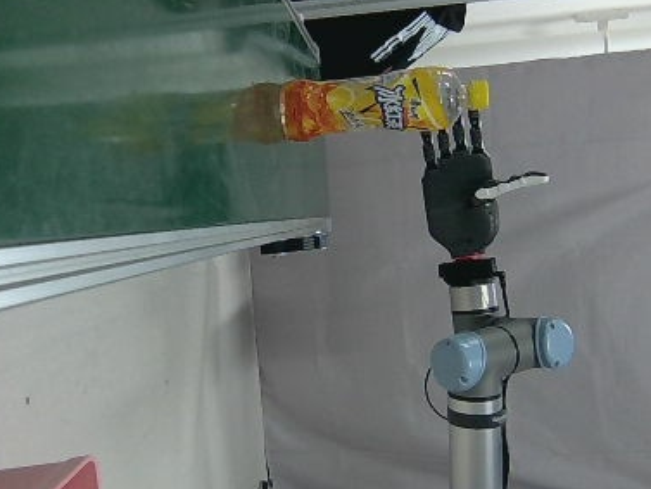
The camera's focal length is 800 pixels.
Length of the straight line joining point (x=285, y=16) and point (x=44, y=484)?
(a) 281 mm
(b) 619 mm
(b) 619 mm
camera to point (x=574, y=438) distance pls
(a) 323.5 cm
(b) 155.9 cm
(b) 155.9 cm
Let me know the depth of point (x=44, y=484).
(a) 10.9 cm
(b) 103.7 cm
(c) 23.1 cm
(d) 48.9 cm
(d) 48.9 cm
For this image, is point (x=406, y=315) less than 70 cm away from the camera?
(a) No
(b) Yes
(a) No
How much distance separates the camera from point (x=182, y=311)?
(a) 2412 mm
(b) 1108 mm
(b) 1108 mm
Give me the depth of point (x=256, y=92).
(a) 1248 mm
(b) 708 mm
(b) 708 mm
